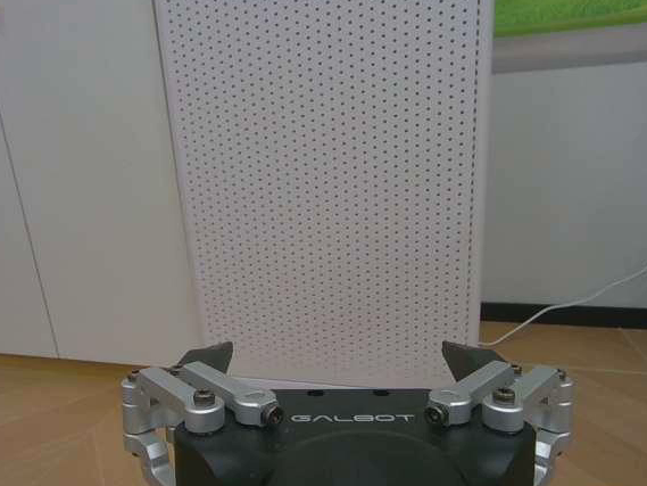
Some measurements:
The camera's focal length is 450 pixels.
Operator: Compare the depth of point (255, 263) and point (604, 163). Which is farther? Reply in plain English.
Robot: Point (604, 163).
Operator: Which of point (127, 291) or point (326, 213) is the shorter distance from the camera? Reply in plain English.
Robot: Point (326, 213), it seems.
Operator: Is point (224, 40) in front of point (566, 87), as seen from the camera?
Robot: yep
